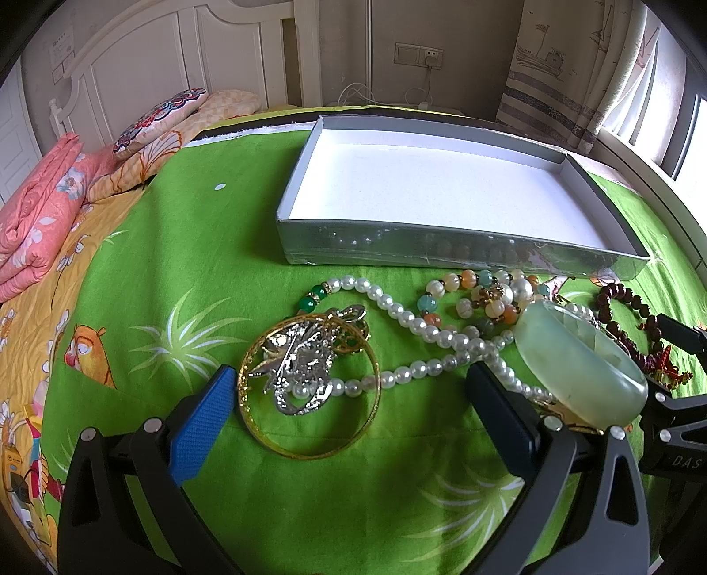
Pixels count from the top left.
The depth of the spot at (497, 250) exceeds that of the spot at (183, 434) by seven centimetres.
The Euclidean distance from the shallow grey box located at (398, 248) to the spot at (497, 250) measures six centimetres.
Looking through the camera, the shallow grey box located at (398, 248) is about fourteen centimetres away.
The estimated distance from the spot at (294, 222) to the silver brooch located at (301, 363) is seven centimetres.
Given the spot at (170, 425) and the spot at (294, 222), the farther one from the lens is the spot at (294, 222).
The estimated distance from the spot at (281, 132) to the spot at (129, 335) is twenty-eight centimetres.
The depth of the silver brooch located at (301, 363) is eleven centimetres.
The vector from the spot at (147, 335) to the spot at (170, 425) has a length of nine centimetres.
